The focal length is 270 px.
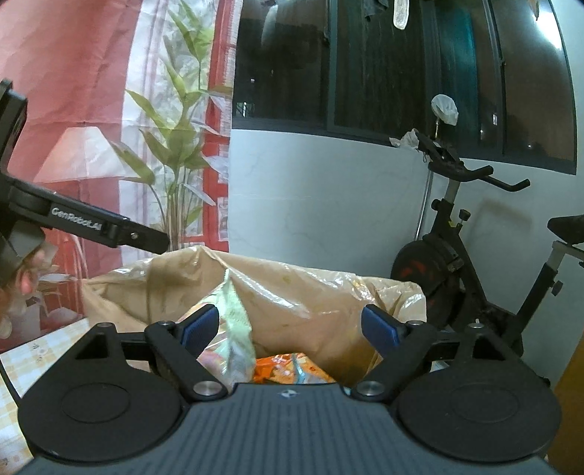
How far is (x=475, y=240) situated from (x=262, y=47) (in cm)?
146.2

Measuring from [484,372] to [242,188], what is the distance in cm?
116.6

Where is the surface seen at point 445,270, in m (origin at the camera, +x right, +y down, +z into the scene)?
(0.663, 0.140, 1.066)

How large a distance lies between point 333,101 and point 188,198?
3.243ft

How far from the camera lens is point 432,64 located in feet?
4.60

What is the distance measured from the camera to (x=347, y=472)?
1.28 inches

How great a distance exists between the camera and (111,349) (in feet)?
0.21

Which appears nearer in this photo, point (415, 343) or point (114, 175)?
point (415, 343)

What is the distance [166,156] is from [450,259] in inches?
44.38

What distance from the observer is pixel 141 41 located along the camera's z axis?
492 millimetres

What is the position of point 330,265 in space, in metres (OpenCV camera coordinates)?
(0.195, 0.145, 1.407)

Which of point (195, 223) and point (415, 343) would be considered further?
point (195, 223)

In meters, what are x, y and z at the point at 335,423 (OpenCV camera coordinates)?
(0.009, 0.036, 0.045)

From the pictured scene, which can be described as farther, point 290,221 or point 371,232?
point 371,232

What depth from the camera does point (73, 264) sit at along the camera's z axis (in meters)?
0.49

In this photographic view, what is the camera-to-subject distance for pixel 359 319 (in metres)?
0.29

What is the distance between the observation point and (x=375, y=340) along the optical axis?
0.352ft

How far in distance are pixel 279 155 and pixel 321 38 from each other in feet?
2.50

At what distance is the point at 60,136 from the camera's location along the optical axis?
1.313 ft

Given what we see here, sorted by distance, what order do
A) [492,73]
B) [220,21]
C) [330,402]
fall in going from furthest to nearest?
[492,73]
[220,21]
[330,402]

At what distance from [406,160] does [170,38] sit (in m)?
1.31

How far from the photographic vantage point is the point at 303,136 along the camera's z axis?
1214 millimetres

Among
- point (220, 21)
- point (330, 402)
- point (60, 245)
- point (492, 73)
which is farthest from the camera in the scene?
point (492, 73)
